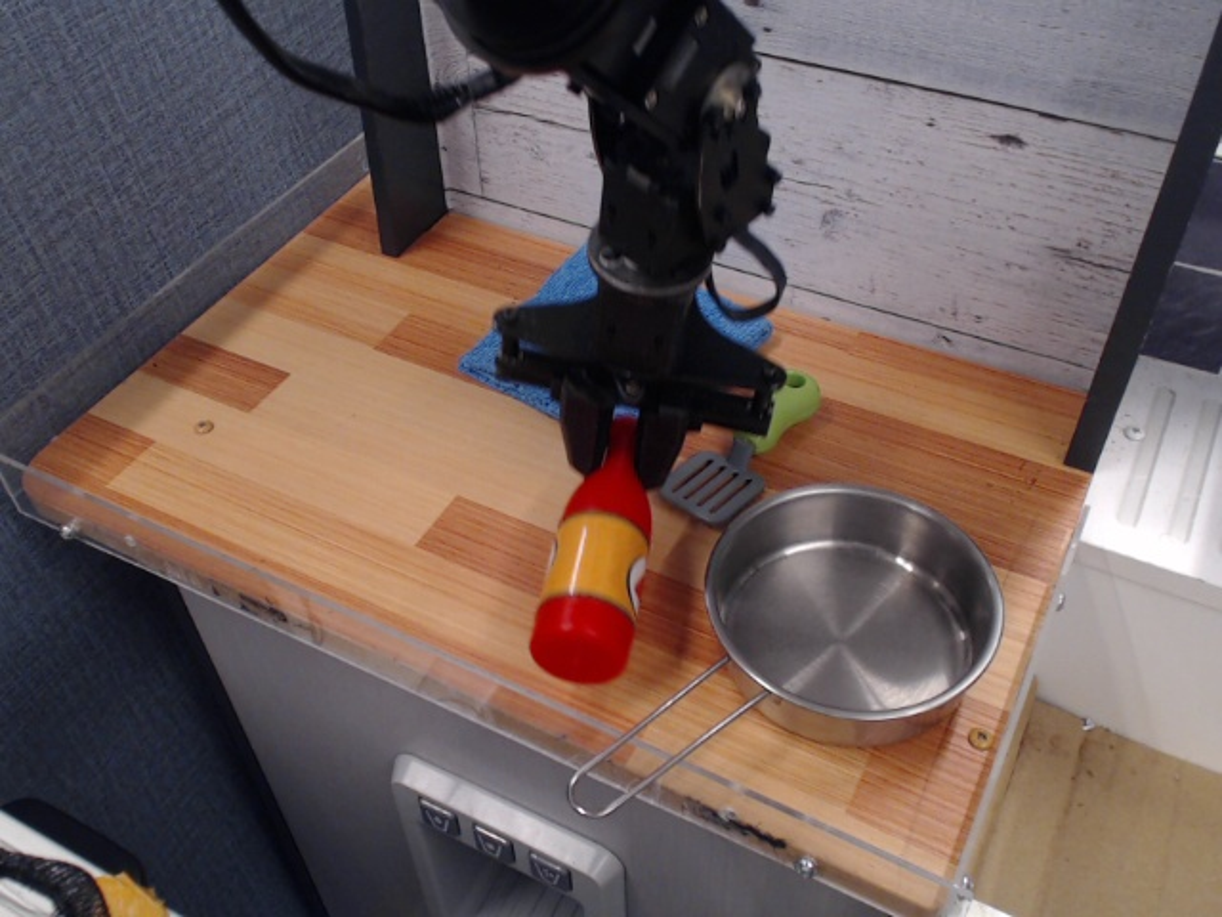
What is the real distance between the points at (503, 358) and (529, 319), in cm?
2.0
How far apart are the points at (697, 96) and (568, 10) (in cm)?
6.7
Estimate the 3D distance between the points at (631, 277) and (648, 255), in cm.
0.9
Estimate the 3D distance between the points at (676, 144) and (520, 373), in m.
0.139
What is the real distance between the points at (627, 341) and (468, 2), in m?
0.160
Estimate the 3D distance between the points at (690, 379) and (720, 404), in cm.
2.3
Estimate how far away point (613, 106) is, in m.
0.274
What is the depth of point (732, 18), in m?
0.285
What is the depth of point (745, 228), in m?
0.360
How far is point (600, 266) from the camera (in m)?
0.360
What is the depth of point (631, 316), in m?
0.377
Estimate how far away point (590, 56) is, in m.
0.239
